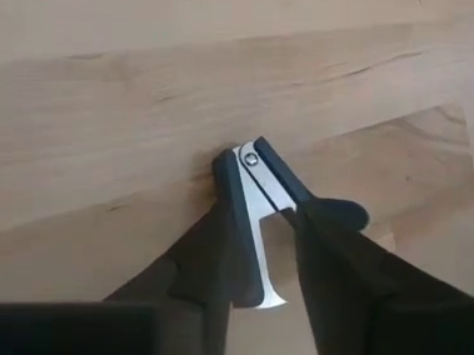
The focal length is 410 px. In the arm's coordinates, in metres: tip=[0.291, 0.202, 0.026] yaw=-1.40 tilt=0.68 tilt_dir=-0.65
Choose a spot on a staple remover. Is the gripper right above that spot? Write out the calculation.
Staple remover: at (258, 203)
Spot straight below the gripper: (195, 208)
Gap right in the picture ≈ 0.016 m
Gap up in the picture ≈ 0.002 m
Picture right, in the arm's axes = (cos(yaw), sin(yaw)) = (cos(-1.40), sin(-1.40)) = (0.170, -0.985)
Picture up, in the arm's axes = (-sin(yaw), cos(yaw)) = (0.985, 0.170)
Move = gap right × picture right + gap up × picture up = 0.016 × (0.170, -0.985) + 0.002 × (0.985, 0.170) = (0.005, -0.015) m
New position = tip + move = (0.291, 0.202) + (0.005, -0.015) = (0.296, 0.187) m
Distance to move = √(0.005² + (-0.015)²) = 0.016 m
Lined up (within 0.02 m)? 0.016 < 0.02, so yes
